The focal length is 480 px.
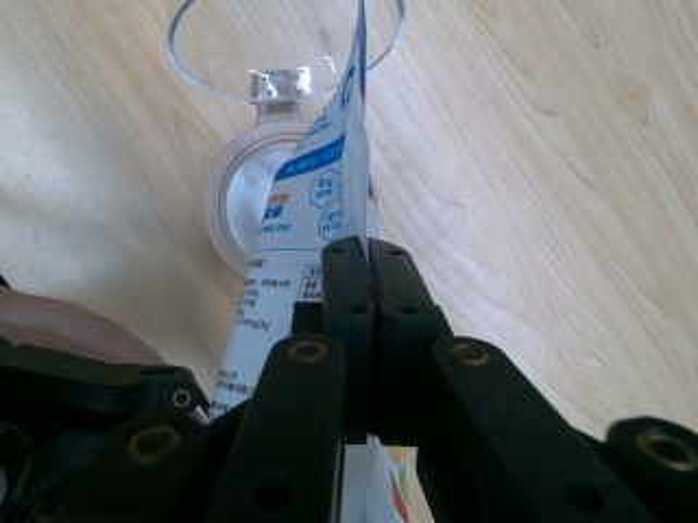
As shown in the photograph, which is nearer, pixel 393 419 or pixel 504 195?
pixel 393 419

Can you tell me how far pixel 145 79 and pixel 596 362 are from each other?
1.209 ft

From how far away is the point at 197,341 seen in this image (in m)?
0.295

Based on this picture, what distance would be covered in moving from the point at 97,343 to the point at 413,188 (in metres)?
0.220

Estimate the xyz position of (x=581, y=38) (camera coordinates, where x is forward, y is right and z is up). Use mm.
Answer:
(349, 166, 161)

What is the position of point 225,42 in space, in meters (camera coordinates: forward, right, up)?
(0.293, -0.078, 0.138)

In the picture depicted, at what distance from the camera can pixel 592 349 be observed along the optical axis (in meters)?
0.359

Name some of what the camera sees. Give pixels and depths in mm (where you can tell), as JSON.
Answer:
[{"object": "clear round lid", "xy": [286, 42]}, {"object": "round white-rimmed container", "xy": [243, 205], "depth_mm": 212}]

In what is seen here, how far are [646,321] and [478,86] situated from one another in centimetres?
21.8

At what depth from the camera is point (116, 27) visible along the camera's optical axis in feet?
0.915

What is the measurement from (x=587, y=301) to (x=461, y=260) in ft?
0.343

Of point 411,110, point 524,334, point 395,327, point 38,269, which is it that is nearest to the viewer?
point 395,327

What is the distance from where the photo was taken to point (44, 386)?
10.1 cm

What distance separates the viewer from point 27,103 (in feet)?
0.882

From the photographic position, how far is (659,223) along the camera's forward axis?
0.368 meters

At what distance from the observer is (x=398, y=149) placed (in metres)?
0.321

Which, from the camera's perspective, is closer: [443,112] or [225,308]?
[225,308]

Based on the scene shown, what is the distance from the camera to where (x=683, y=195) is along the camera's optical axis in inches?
14.65
